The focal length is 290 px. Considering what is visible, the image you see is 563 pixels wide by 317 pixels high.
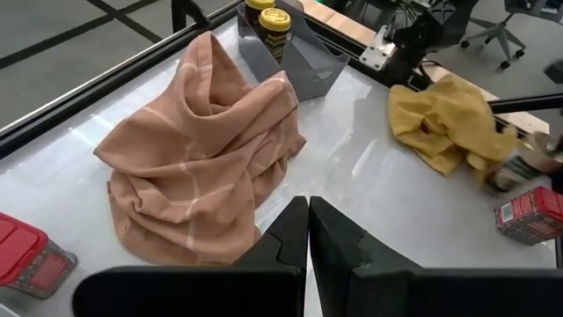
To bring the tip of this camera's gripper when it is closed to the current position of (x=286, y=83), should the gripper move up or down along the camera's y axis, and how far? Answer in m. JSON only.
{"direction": "up", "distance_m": 0.121}

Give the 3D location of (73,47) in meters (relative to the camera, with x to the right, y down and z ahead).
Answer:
(-1.237, -0.671, 1.659)

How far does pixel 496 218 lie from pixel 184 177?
48.8cm

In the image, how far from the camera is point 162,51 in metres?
0.501

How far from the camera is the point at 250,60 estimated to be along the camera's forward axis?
1.715 feet

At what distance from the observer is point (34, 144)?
371 millimetres

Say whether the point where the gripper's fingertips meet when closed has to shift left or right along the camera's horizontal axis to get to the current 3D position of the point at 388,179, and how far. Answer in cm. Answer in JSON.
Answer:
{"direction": "right", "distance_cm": 16.1}

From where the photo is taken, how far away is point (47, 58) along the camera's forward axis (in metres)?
1.573

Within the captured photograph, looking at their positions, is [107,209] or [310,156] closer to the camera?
[107,209]

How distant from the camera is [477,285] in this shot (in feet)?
0.114

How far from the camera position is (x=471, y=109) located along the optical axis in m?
0.486

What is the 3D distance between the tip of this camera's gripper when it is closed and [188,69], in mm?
262

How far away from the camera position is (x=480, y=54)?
2.517m

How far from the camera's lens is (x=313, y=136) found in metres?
0.482

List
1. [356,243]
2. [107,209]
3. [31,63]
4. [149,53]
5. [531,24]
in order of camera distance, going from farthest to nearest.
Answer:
[531,24] > [31,63] > [149,53] > [107,209] > [356,243]

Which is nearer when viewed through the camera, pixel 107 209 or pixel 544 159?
pixel 107 209

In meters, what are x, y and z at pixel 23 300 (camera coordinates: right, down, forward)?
(-0.258, 0.139, 0.281)

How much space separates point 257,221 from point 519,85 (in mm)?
2893

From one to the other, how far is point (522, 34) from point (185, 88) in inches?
150.97

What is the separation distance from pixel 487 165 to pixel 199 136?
47.3 centimetres

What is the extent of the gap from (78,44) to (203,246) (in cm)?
194.6

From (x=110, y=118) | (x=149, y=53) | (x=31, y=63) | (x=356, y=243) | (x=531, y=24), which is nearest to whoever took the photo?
(x=356, y=243)

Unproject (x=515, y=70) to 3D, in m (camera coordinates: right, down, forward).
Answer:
(2.043, -0.792, 2.474)

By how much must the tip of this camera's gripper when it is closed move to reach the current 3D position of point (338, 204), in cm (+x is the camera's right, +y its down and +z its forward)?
(7.0, 4.5, 30.9)

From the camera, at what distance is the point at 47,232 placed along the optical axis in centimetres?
31.9

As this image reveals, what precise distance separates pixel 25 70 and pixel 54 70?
0.416 ft

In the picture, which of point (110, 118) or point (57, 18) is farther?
point (57, 18)
